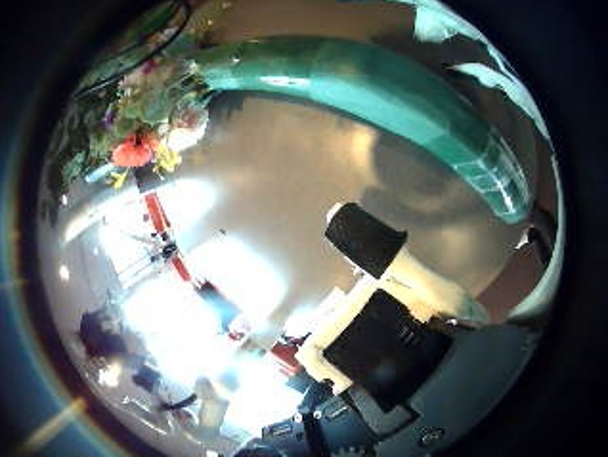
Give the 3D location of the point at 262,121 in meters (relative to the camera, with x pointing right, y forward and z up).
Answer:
(-0.036, 0.104, 0.094)

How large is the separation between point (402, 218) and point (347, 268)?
0.225ft

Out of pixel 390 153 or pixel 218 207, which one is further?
pixel 218 207

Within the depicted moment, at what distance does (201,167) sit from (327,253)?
212 millimetres

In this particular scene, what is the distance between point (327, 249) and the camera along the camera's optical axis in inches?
5.30

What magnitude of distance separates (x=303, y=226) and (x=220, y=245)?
0.195 m

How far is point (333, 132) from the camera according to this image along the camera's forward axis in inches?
3.42

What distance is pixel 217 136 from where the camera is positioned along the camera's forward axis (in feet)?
0.445

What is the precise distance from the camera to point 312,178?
110 mm

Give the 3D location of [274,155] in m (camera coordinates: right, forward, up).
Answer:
(-0.026, 0.116, 0.063)

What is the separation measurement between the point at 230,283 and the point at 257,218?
255 mm

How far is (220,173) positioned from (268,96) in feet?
0.362

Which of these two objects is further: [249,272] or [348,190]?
[249,272]

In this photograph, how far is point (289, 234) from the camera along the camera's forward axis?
149mm

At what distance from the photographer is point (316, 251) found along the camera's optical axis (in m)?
0.142

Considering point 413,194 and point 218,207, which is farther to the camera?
point 218,207

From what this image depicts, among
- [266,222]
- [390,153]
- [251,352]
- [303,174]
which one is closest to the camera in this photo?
[390,153]

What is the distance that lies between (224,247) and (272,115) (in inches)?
8.97

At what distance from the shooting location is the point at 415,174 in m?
0.074

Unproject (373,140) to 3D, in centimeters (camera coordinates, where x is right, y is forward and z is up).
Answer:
(4.5, 7.7, 5.6)

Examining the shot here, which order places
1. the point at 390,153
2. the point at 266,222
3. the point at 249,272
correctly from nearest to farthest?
the point at 390,153
the point at 266,222
the point at 249,272

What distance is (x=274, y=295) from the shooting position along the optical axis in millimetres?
231

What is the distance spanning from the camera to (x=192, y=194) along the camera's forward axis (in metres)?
0.224
